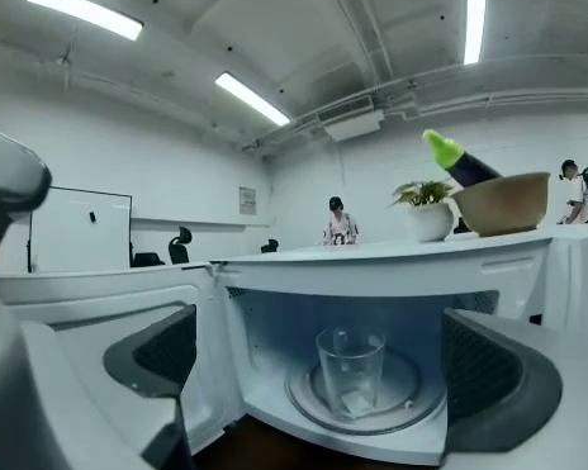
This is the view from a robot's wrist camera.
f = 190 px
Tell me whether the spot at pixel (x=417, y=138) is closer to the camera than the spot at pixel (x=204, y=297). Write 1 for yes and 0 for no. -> 0
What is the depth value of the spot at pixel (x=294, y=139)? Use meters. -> 3.95 m.
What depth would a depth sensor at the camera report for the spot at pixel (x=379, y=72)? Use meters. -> 2.17 m.
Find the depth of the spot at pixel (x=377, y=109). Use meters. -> 2.35 m.
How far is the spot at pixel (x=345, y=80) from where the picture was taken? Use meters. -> 2.39 m.
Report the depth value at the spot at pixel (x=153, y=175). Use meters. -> 2.39 m.
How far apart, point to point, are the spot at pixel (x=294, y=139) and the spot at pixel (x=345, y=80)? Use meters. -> 1.77 m.
